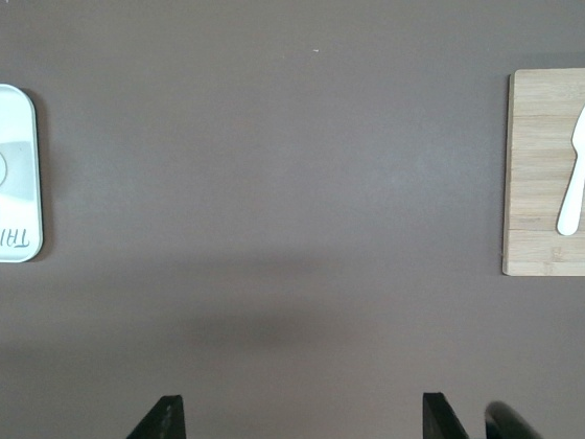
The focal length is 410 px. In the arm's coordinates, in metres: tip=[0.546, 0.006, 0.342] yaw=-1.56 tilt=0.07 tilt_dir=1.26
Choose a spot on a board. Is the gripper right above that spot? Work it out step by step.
Board: at (537, 167)
Where the gripper would land: (337, 274)
Gap right in the image ~ 0.234 m
Gap up in the image ~ 0.126 m
Image right, in the arm's axes = (cos(yaw), sin(yaw)) = (cos(-1.56), sin(-1.56)) = (0.011, -1.000)
Image up, in the arm's axes = (-sin(yaw), cos(yaw)) = (1.000, 0.011)
Move = gap right * image right + gap up * image up = 0.234 * (0.011, -1.000) + 0.126 * (1.000, 0.011) = (0.129, -0.233) m
Goal = tip + move = (0.546, 0.006) + (0.129, -0.233) = (0.675, -0.227) m
Distance to move = sqrt(0.129**2 + (-0.233)**2) = 0.266 m
Lined up (within 0.02 m)? 0.266 >= 0.02, so no
